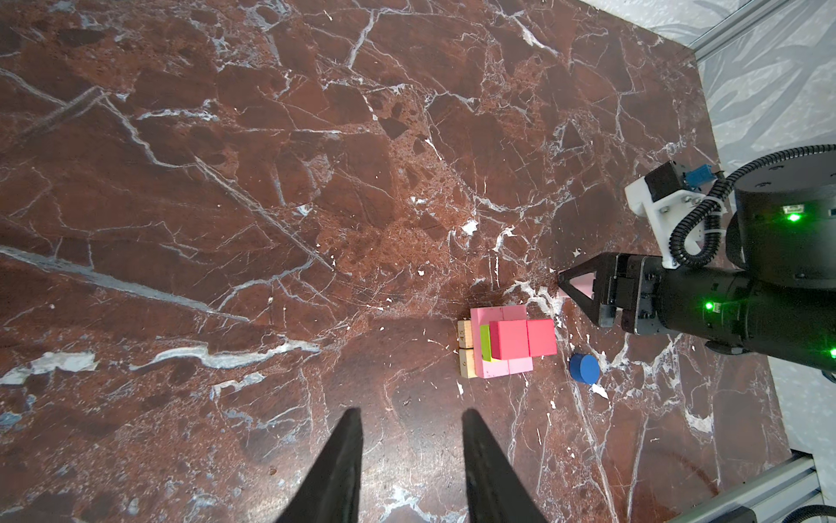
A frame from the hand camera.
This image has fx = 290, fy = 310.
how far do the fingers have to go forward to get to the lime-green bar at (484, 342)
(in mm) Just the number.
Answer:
148
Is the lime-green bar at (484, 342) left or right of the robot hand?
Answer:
right
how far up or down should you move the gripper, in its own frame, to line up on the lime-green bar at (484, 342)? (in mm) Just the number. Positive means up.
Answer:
-96
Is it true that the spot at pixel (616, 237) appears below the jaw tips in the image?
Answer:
no
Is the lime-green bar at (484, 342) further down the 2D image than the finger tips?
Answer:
no
